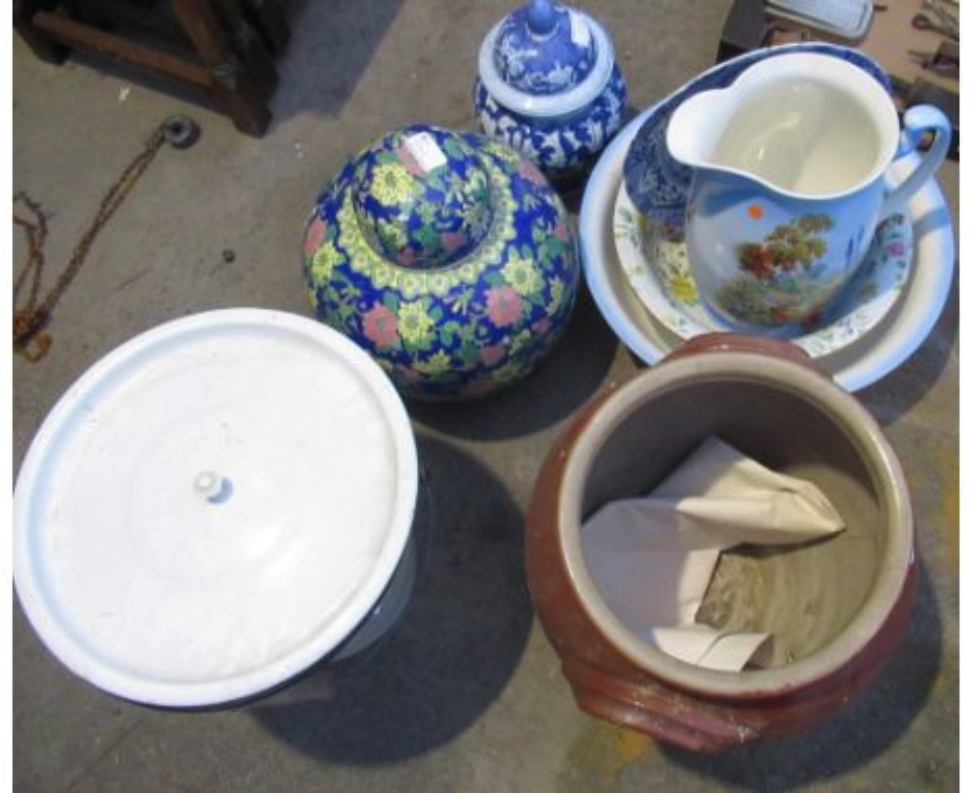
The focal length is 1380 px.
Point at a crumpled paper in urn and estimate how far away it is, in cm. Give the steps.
Pixel: (690, 544)
Opposite edges: (613, 611), (788, 476)
Size in the image = sqrt((788 - 613)^2 + (611 - 476)^2) = 221 px
Real size ≈ 18.8 cm
Depth = focal length * real size / size in the image = 1380 * 18.8 / 221 = 117.4 cm
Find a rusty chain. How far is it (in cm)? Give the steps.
Pixel: (38, 237)
Opposite edges: (13, 347), (175, 117)
Size in the image = sqrt((175 - 13)^2 + (347 - 117)^2) = 281 px
Real size ≈ 29.9 cm
Depth = focal length * real size / size in the image = 1380 * 29.9 / 281 = 146.8 cm
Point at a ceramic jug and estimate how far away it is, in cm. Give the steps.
Pixel: (792, 183)
Opposite edges: (711, 310), (865, 73)
Size in the image = sqrt((865 - 711)^2 + (310 - 73)^2) = 283 px
Real size ≈ 22.9 cm
Depth = focal length * real size / size in the image = 1380 * 22.9 / 283 = 111.7 cm
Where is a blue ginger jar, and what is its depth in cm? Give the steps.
Pixel: (443, 260)
Opposite edges: (339, 173), (549, 349)
Size in the image = sqrt((549 - 339)^2 + (349 - 173)^2) = 274 px
Real size ≈ 23.1 cm
Depth = focal length * real size / size in the image = 1380 * 23.1 / 274 = 116.3 cm
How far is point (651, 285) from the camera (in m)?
1.22
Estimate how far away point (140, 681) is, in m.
0.99
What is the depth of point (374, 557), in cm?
101.1
